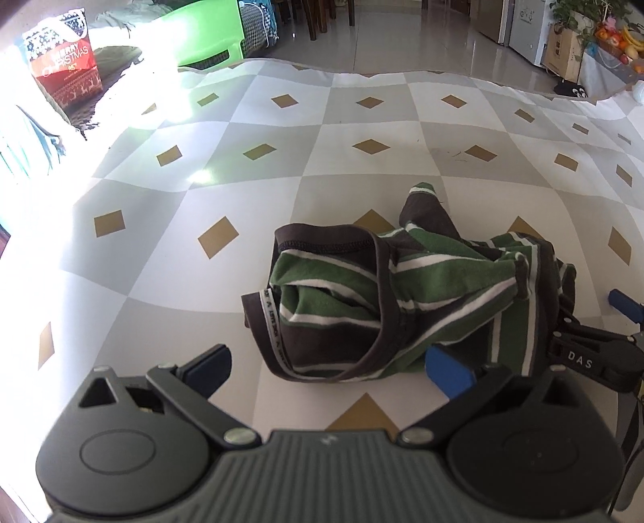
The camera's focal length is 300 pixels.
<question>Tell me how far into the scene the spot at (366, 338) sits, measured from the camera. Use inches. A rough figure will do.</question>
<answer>~8 in</answer>
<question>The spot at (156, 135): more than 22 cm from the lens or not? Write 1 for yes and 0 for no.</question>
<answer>1</answer>
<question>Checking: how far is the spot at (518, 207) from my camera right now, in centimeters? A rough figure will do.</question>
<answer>~30 cm</answer>
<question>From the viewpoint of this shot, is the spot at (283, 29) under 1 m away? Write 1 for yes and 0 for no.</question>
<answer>0</answer>
